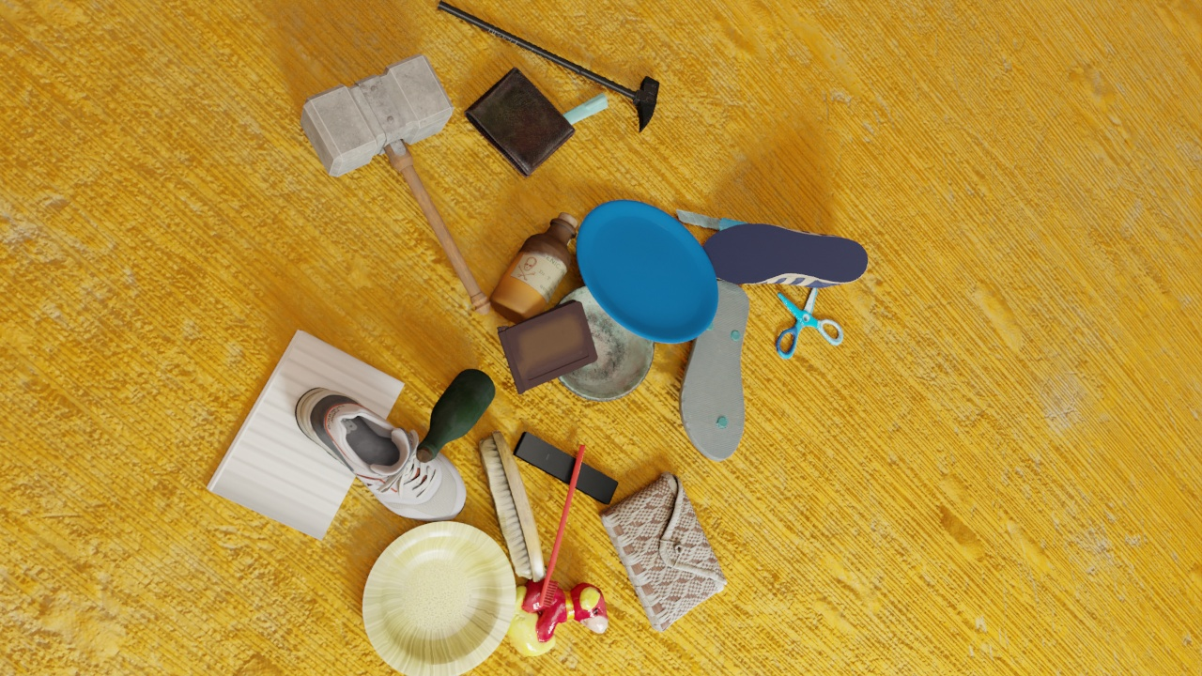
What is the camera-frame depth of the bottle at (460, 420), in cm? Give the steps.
Opposite edges: (485, 373), (420, 460)
Physical size parallel to the image plane ≈ 12.9 cm
Size in pixels = √((485 - 420)² + (460 - 373)²) = 109 px
Focal length ≈ 860 px
Depth = focal length · physical size / size in pixels = 860 · 12.9 / 109 = 101.8 cm
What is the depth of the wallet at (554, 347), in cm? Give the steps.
Opposite edges: (507, 361), (590, 329)
Physical size parallel to the image plane ≈ 11.3 cm
Size in pixels = √((590 - 507)² + (361 - 329)²) = 89 px
Depth = focal length · physical size / size in pixels = 860 · 11.3 / 89 = 109.2 cm
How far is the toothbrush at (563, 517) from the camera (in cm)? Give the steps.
Opposite edges: (582, 444), (541, 609)
Physical size parallel to the image plane ≈ 21.7 cm
Size in pixels = √((582 - 541)² + (609 - 444)²) = 170 px
Depth = focal length · physical size / size in pixels = 860 · 21.7 / 170 = 109.8 cm
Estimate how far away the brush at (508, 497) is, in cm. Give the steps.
Opposite edges: (493, 432), (534, 580)
Physical size parallel to the image plane ≈ 19.4 cm
Size in pixels = √((534 - 493)² + (580 - 432)²) = 154 px
Depth = focal length · physical size / size in pixels = 860 · 19.4 / 154 = 108.3 cm
